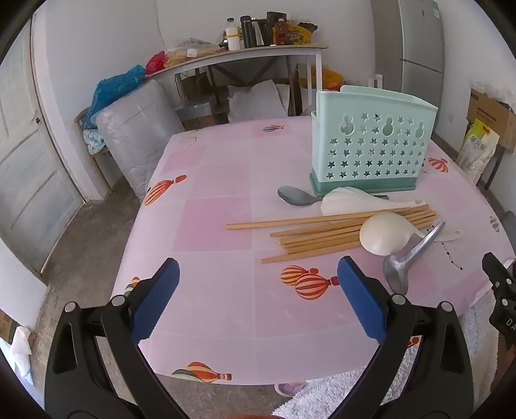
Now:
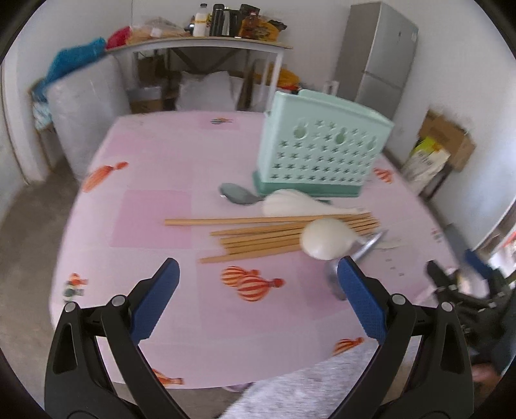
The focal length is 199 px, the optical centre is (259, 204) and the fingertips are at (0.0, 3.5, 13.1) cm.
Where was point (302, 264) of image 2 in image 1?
[362, 261]
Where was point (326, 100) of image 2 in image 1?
[368, 92]
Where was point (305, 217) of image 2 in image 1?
[363, 213]
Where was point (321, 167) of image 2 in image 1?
[374, 162]
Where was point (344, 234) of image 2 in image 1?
[403, 229]
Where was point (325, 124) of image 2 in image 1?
[370, 116]
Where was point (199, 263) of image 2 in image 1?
[260, 263]
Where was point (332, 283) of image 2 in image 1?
[393, 279]
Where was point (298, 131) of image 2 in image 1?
[345, 127]
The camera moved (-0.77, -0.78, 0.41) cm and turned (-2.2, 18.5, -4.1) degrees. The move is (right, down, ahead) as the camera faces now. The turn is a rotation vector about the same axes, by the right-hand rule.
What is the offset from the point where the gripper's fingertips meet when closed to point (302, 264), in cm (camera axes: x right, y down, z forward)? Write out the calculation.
Match in image 1: (362, 261)
Lens distortion: too large to triangulate
Depth by eye ~ 21.3 cm
Right of the camera ~ 4.8 cm
Down from the camera ~ 6.7 cm
Offset = (right, down, depth) - fingertips = (4.8, 6.7, 21.3) - (0.0, 3.5, 13.1) = (4.8, 3.2, 8.2) cm
Between the fingers? no
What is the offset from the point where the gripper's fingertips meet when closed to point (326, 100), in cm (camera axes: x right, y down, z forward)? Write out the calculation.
Match in image 1: (368, 92)
Lens distortion: too large to triangulate
Depth by eye ~ 24.4 cm
Right of the camera ~ 9.6 cm
Down from the camera ~ -15.0 cm
Offset = (right, down, depth) - fingertips = (9.6, -15.0, 24.4) - (0.0, 3.5, 13.1) = (9.6, -18.5, 11.3) cm
Between the fingers? no
